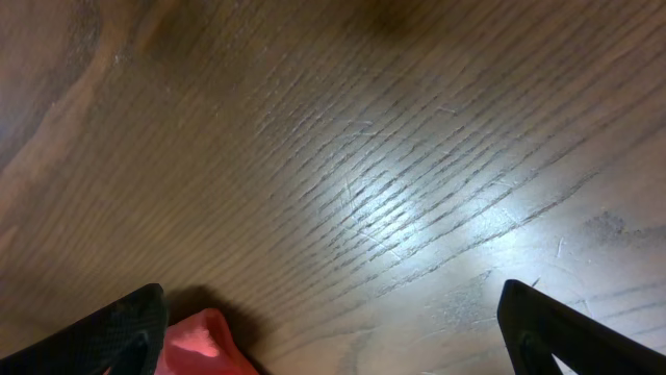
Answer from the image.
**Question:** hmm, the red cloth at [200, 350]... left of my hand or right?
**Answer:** left

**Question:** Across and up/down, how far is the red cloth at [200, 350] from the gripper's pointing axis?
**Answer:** left: 79 millimeters, down: 104 millimeters

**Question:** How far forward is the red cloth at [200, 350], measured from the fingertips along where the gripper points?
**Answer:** 71 millimeters

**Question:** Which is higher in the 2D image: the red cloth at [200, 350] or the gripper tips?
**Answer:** the gripper tips

